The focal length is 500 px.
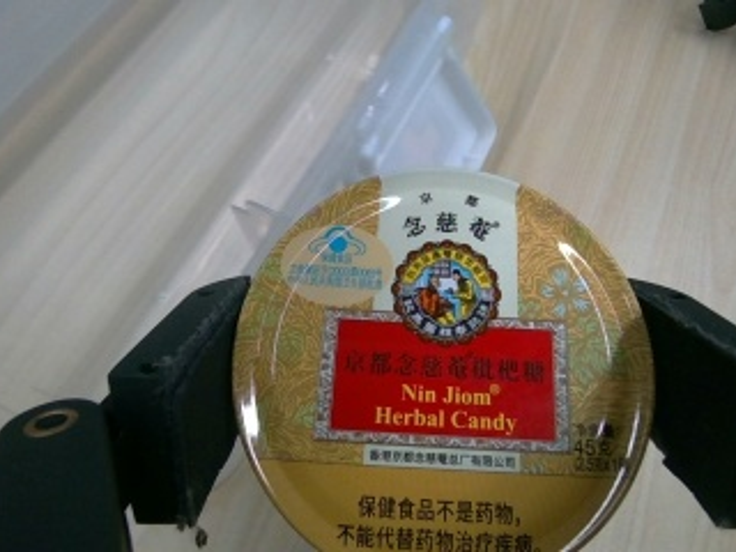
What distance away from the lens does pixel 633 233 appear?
24.8cm

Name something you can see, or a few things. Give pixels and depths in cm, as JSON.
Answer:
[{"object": "round gold candy tin", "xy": [442, 369], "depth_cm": 7.7}]

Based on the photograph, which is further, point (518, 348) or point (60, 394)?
point (60, 394)

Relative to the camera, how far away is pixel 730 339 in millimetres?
70

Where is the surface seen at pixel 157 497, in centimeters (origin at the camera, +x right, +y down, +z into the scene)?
(-2.9, 3.0, 6.9)

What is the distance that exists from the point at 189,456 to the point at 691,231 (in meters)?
0.266

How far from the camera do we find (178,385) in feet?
0.221

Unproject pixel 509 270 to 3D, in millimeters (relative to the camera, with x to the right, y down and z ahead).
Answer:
(23, -1, 80)

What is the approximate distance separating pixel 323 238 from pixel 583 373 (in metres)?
0.046

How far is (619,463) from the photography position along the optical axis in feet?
0.238

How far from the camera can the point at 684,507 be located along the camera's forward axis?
0.656 ft

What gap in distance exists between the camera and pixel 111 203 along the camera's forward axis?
0.255 metres

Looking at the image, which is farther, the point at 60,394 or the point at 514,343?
the point at 60,394

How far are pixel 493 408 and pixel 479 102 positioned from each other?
0.503 feet

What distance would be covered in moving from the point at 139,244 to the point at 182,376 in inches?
7.85

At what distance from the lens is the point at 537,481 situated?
0.072 metres

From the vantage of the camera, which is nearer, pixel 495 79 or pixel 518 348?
pixel 518 348

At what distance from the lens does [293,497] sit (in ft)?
0.243
